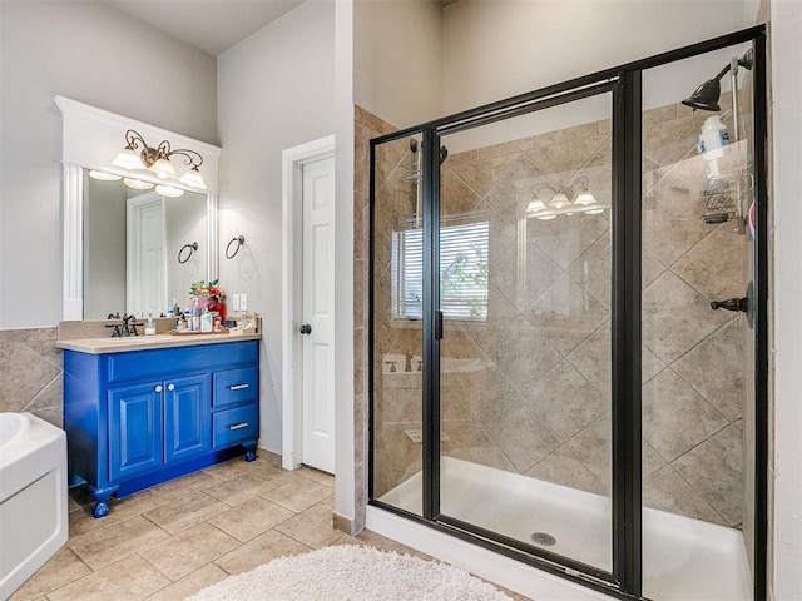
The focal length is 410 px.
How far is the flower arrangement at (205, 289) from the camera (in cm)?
315.8
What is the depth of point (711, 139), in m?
1.601
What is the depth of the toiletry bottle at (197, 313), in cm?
308.8
